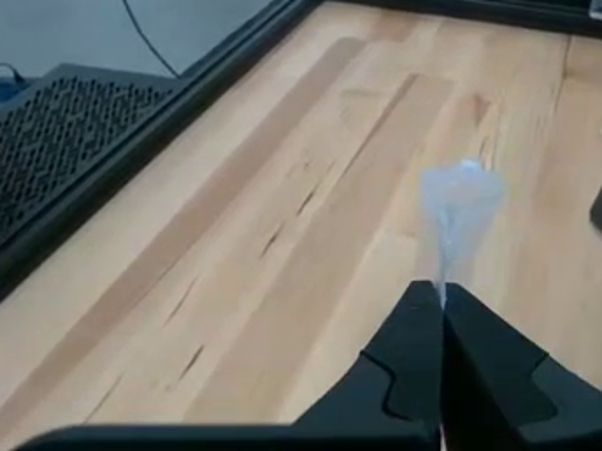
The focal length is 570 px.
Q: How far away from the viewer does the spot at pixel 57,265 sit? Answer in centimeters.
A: 37.1 centimeters
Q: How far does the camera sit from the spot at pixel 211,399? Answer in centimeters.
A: 29.1 centimeters
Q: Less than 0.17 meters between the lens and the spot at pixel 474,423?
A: yes
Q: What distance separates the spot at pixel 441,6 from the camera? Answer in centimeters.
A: 57.4 centimeters
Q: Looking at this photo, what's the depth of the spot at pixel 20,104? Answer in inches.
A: 32.6 inches
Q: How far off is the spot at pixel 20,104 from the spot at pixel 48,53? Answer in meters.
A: 1.749 meters
